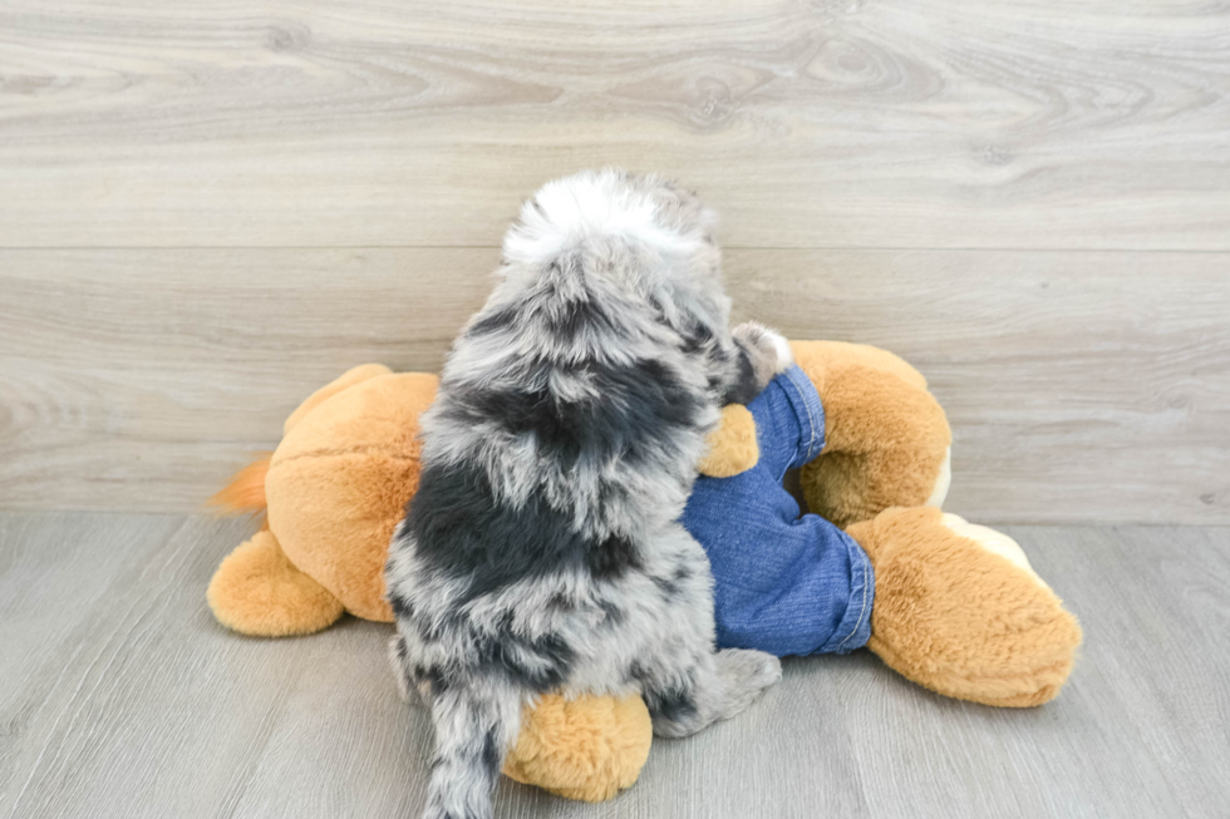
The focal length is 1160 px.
Operator: Calculate the distance from the teddy bear plush toy at (741, 523) to pixel (1038, 236).
A. 382 millimetres
B. 150 millimetres
C. 239 millimetres
Robot: C
Operator: How far is it from pixel (166, 651) over to the fluffy gray and white puppy at (572, 482)?
A. 75 millimetres
B. 268 millimetres
C. 507 millimetres
D. 142 millimetres
Robot: B
Operator: The fluffy gray and white puppy at (572, 482) closer than pixel (11, 365)?
A. No
B. Yes
Robot: B
